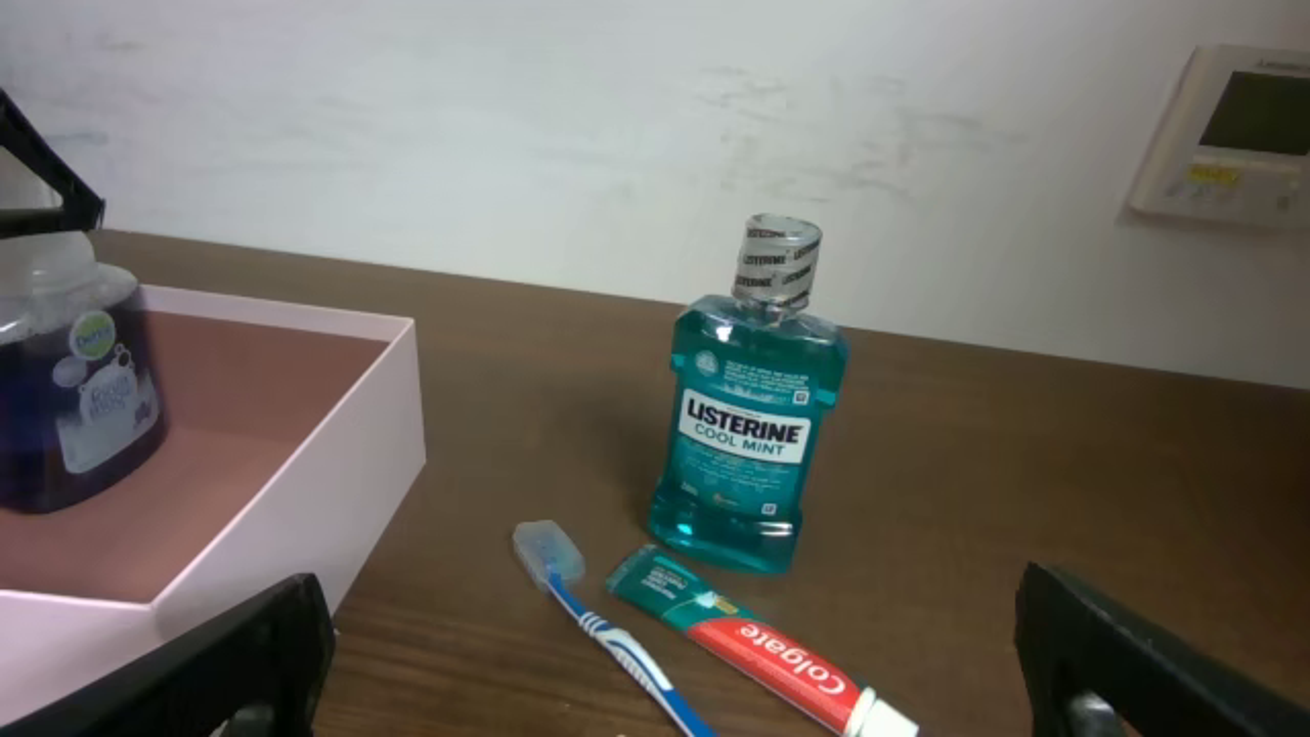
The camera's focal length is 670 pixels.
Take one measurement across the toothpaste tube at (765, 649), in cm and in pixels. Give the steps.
True size ~ 2.1 cm
Opposite edges: (749, 676), (776, 633)
Size in pixels = sqrt((776 - 749)**2 + (676 - 633)**2) = 51 px
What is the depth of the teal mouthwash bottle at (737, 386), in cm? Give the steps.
True size ~ 6.9 cm
Opposite edges: (674, 370), (827, 409)
Size in pixels = sqrt((827 - 674)**2 + (409 - 370)**2) = 158 px
Depth = focal length * true size / size in pixels = 670 * 6.9 / 158 = 29.3 cm
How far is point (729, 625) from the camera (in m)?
0.29
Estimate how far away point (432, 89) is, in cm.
56.5
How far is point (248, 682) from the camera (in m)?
0.08
